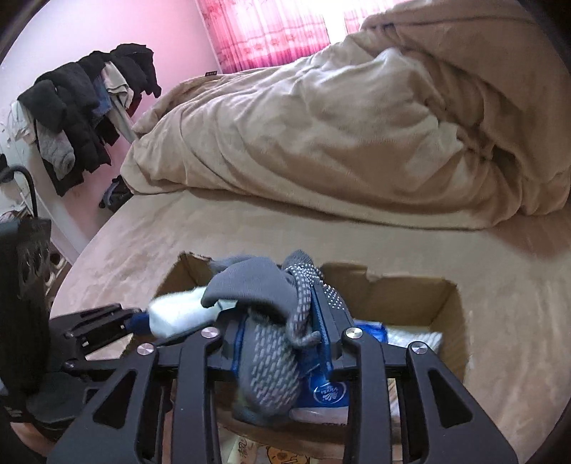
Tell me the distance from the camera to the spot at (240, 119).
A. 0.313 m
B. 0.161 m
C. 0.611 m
A. 0.313 m
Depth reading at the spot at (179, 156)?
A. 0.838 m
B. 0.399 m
B. 0.399 m
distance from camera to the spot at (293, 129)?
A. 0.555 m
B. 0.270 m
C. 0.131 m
B. 0.270 m
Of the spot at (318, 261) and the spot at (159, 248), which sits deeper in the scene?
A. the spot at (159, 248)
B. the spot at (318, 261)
A. the spot at (159, 248)
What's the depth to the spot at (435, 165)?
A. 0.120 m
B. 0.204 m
B. 0.204 m
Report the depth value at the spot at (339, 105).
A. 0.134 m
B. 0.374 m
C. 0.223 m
C. 0.223 m
